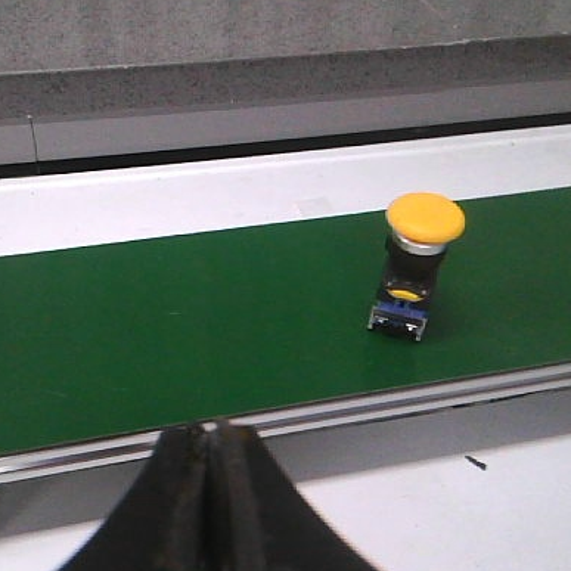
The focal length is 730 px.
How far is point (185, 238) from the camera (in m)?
0.468
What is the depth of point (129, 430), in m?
0.355
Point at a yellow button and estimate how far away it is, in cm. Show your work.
Location: (430, 219)
Edge pixels: (387, 218), (464, 218)
Size in pixels = 464 − 387 = 77 px
Real size ≈ 3.8 cm
Depth = focal length × real size / size in pixels = 730 × 3.8 / 77 = 36.0 cm
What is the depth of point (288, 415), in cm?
36.9
